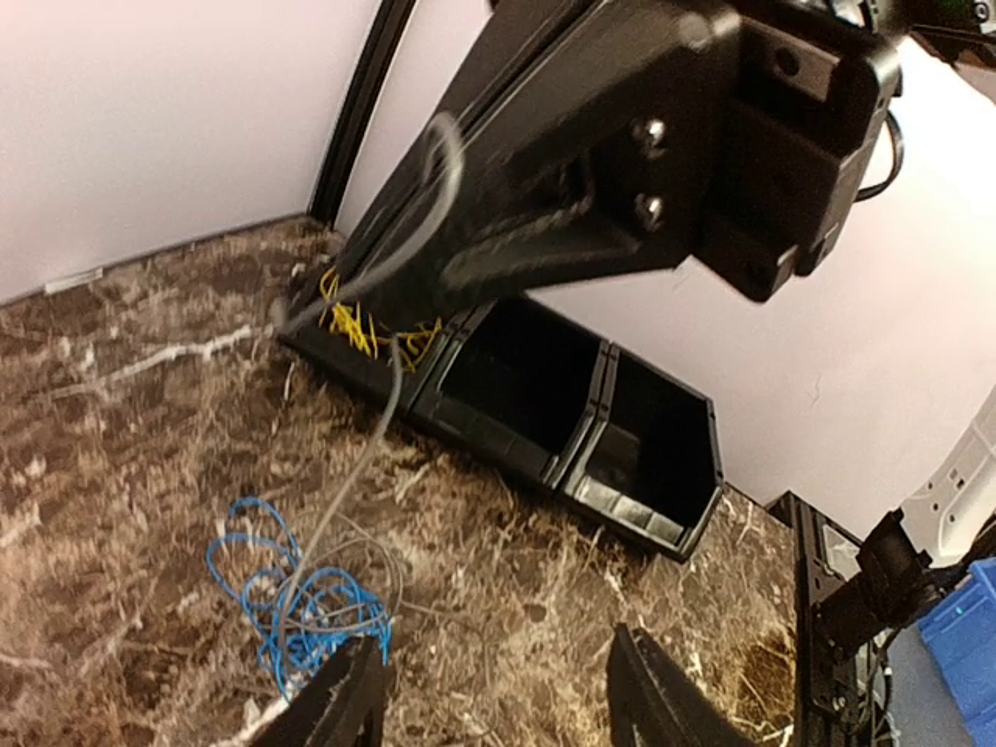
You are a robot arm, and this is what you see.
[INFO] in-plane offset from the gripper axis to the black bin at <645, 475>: 14.8 cm right; 19.8 cm down.
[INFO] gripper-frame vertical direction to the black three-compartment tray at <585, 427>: Down.
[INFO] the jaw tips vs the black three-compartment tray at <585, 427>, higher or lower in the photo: Lower.
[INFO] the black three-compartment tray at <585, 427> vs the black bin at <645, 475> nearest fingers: The black three-compartment tray.
